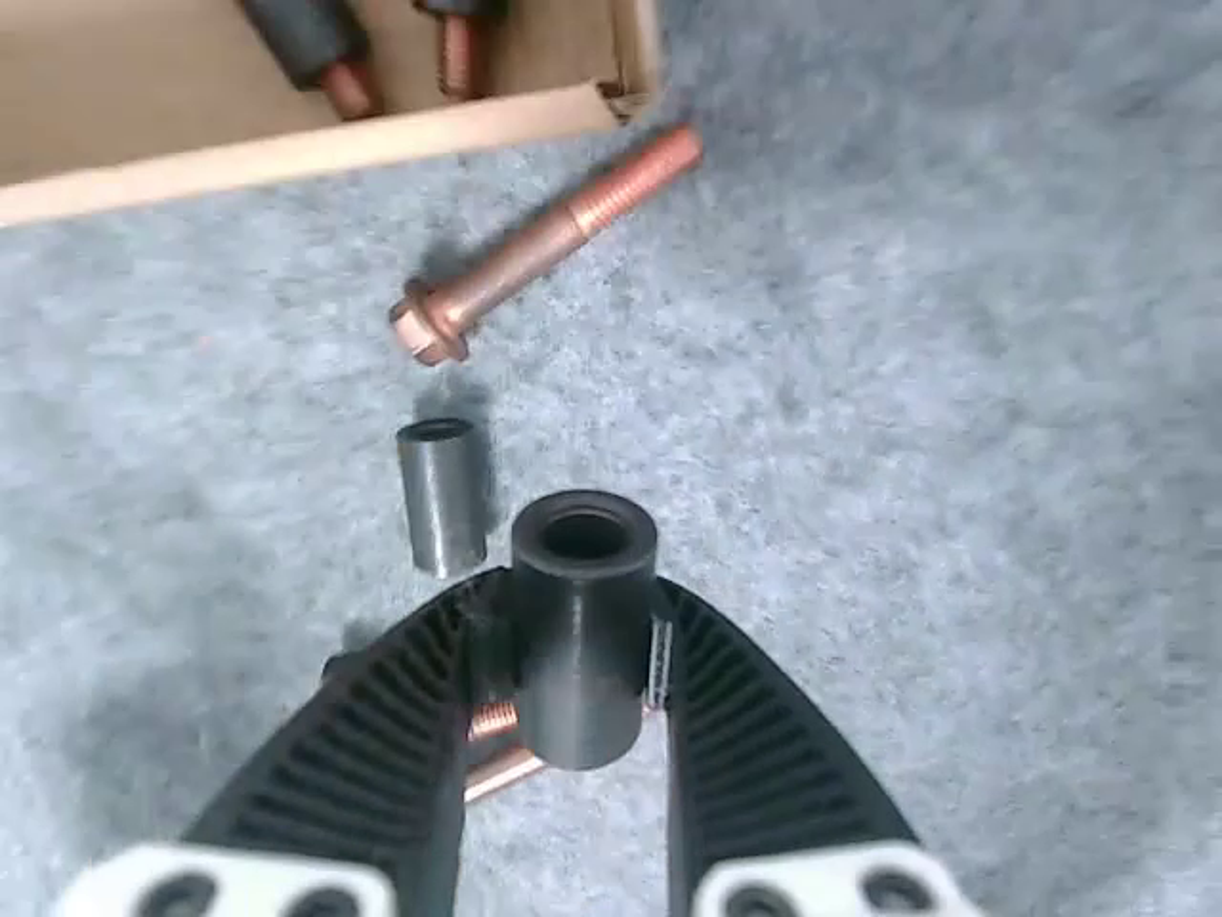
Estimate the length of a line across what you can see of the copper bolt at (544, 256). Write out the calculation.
Physical size ≈ 6.8 cm
Edge pixels: (400, 341), (675, 180)
Apparent size = √((675 - 400)² + (341 - 180)²) = 319 px
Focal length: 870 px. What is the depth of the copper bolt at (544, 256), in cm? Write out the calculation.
Depth = focal length × physical size / apparent size = 870 × 6.8 / 319 = 18.5 cm
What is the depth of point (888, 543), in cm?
21.3
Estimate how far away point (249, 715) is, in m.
0.243
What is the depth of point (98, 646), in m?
0.237
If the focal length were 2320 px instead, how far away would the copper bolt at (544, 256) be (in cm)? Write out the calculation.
Depth = focal length × physical size / apparent size = 2320 × 6.8 / 319 = 49.5 cm
